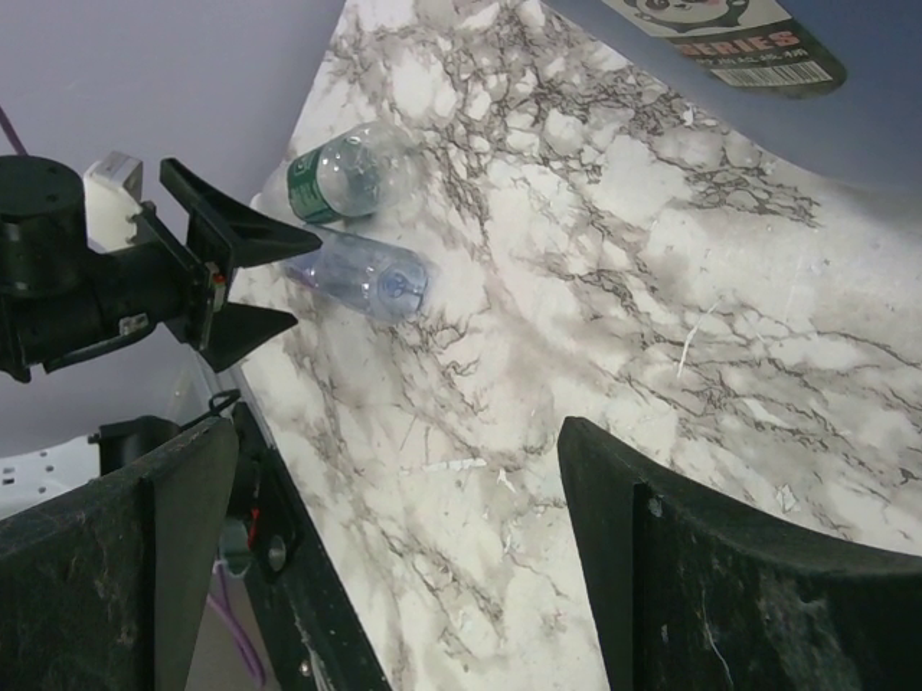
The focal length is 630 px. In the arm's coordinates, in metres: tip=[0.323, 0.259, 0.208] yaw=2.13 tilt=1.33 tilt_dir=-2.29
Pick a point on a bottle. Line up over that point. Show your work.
Bottle: pixel (360, 269)
Where the gripper would land: (749, 479)
Offset right in the picture ≈ -0.235 m
Offset up in the picture ≈ 0.173 m
Picture right, in the arm's axes = (cos(yaw), sin(yaw)) = (cos(2.13), sin(2.13)) = (-0.531, 0.848)
Picture up, in the arm's axes = (-sin(yaw), cos(yaw)) = (-0.848, -0.531)
Move = offset right × picture right + offset up × picture up = -0.235 × (-0.531, 0.848) + 0.173 × (-0.848, -0.531) = (-0.022, -0.291) m
Target = tip + move = (0.323, 0.259) + (-0.022, -0.291) = (0.301, -0.032) m
Length of the move = √((-0.022)² + (-0.291)²) = 0.292 m
Lined up to begin with (within 0.02 m)? 0.292 ≥ 0.02, so no
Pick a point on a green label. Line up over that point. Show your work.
Green label: pixel (309, 205)
Where the gripper would land: (749, 479)
Offset right in the picture ≈ -0.292 m
Offset up in the picture ≈ 0.249 m
Picture right, in the arm's axes = (cos(yaw), sin(yaw)) = (cos(2.13), sin(2.13)) = (-0.531, 0.848)
Picture up, in the arm's axes = (-sin(yaw), cos(yaw)) = (-0.848, -0.531)
Move = offset right × picture right + offset up × picture up = -0.292 × (-0.531, 0.848) + 0.249 × (-0.848, -0.531) = (-0.056, -0.380) m
Target = tip + move = (0.323, 0.259) + (-0.056, -0.380) = (0.267, -0.121) m
Length of the move = √((-0.056)² + (-0.380)²) = 0.384 m
Lined up to begin with (within 0.02 m)? 0.384 ≥ 0.02, so no
